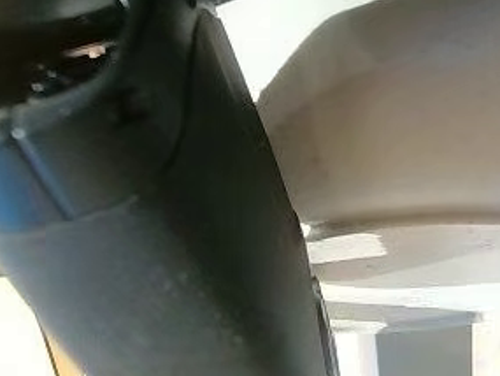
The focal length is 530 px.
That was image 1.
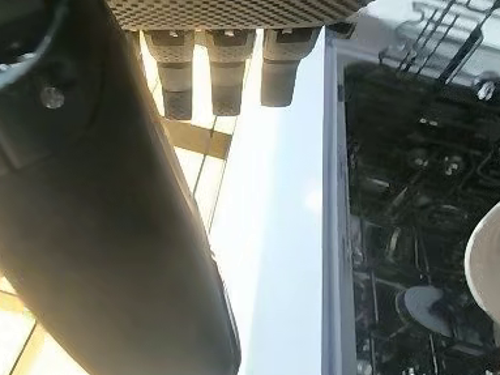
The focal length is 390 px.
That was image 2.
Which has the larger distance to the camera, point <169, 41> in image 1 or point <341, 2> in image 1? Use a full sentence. Out of point <169, 41> in image 1 and point <341, 2> in image 1, the one further from the camera is point <341, 2> in image 1.
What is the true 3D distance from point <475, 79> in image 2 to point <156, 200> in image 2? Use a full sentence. The estimated distance from point <156, 200> in image 2 to point <475, 79> in image 2 is 56.2 cm.
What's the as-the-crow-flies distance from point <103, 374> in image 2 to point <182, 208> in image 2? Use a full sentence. From point <103, 374> in image 2 to point <182, 208> in image 2 it is 3.8 cm.
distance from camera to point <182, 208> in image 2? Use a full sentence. The distance from the camera to point <182, 208> in image 2 comes out to 7.1 cm.
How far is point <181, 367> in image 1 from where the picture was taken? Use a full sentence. The estimated depth of point <181, 367> in image 1 from the camera is 6.4 cm.
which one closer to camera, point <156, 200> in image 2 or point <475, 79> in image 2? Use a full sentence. In the depth comparison of point <156, 200> in image 2 and point <475, 79> in image 2, the closer one is point <156, 200> in image 2.
